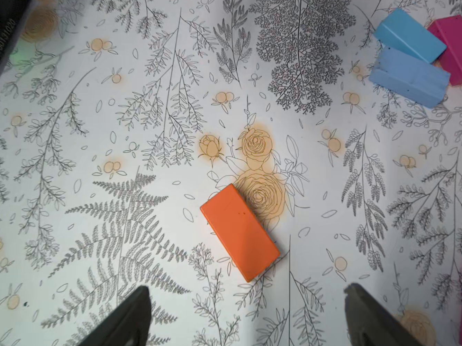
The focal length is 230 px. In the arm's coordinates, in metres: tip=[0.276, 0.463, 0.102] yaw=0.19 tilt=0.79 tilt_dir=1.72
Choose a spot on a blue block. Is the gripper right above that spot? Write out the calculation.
Blue block: at (400, 32)
Going straight down, the gripper lands at: (243, 279)
Gap right in the picture ≈ 0.147 m
Gap up in the picture ≈ 0.201 m
Picture right, in the arm's axes = (cos(yaw), sin(yaw)) = (cos(0.19), sin(0.19)) = (0.982, 0.189)
Picture up, in the arm's axes = (-sin(yaw), cos(yaw)) = (-0.189, 0.982)
Move = gap right * picture right + gap up * picture up = 0.147 * (0.982, 0.189) + 0.201 * (-0.189, 0.982) = (0.106, 0.225) m
Target = tip + move = (0.276, 0.463) + (0.106, 0.225) = (0.382, 0.688) m
Distance to move = sqrt(0.106^2 + 0.225^2) = 0.249 m
Lined up (within 0.02 m)? 0.249 >= 0.02, so no
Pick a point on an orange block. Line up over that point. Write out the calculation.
Orange block: at (253, 251)
Going straight down, the gripper lands at: (243, 279)
Gap right in the picture ≈ 0.006 m
Gap up in the picture ≈ 0.017 m
Picture right, in the arm's axes = (cos(yaw), sin(yaw)) = (cos(0.19), sin(0.19)) = (0.982, 0.189)
Picture up, in the arm's axes = (-sin(yaw), cos(yaw)) = (-0.189, 0.982)
Move = gap right * picture right + gap up * picture up = 0.006 * (0.982, 0.189) + 0.017 * (-0.189, 0.982) = (0.003, 0.018) m
Target = tip + move = (0.276, 0.463) + (0.003, 0.018) = (0.279, 0.481) m
Distance to move = sqrt(0.003^2 + 0.018^2) = 0.018 m
Lined up before moving (within 0.02 m)? 0.018 < 0.02, so yes
